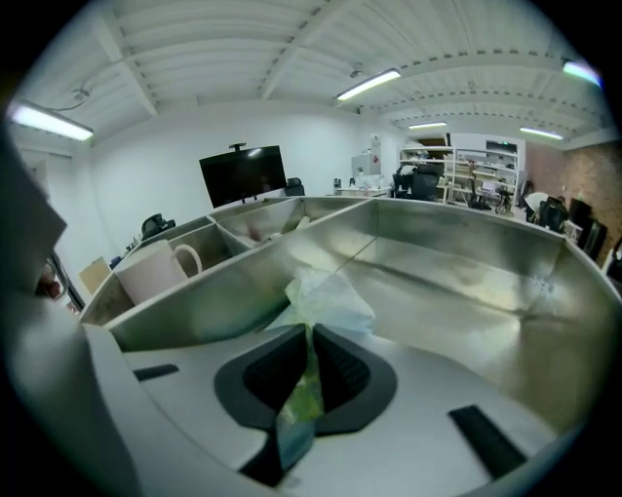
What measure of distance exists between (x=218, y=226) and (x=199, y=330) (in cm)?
21.6

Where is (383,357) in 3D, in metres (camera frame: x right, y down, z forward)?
(0.035, 0.053, 0.057)

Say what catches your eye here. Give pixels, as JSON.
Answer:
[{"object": "pale plastic bag", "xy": [330, 296]}]

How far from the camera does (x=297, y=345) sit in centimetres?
8.9

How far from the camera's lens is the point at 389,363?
5.1cm

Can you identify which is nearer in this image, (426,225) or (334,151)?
(426,225)

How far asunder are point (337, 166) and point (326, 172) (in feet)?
1.147

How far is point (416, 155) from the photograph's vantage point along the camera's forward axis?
3497 mm

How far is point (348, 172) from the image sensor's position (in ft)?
10.487

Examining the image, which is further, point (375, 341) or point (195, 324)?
point (195, 324)

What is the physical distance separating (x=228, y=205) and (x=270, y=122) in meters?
1.716

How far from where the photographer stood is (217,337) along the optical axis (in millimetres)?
111

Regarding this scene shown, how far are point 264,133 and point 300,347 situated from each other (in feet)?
10.297

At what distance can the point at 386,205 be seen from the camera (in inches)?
9.50

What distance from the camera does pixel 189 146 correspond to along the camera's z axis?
173.2cm

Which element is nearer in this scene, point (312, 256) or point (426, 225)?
point (312, 256)

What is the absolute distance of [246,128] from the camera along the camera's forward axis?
6.697ft

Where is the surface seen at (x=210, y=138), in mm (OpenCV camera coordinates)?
(-1698, -1852, 1850)
